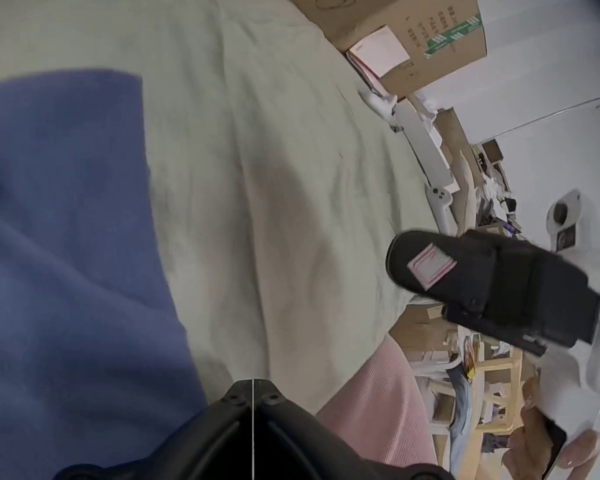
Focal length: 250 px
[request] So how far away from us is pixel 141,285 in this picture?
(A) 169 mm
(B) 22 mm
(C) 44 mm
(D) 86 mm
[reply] D
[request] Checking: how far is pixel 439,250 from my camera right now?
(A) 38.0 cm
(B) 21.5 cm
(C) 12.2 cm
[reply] C
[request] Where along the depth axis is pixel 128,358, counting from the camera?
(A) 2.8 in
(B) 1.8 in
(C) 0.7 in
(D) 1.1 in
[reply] A
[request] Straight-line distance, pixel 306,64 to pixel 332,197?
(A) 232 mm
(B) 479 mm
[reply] A
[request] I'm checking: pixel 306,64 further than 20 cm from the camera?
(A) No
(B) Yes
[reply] B
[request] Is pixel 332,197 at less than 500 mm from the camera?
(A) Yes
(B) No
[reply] A
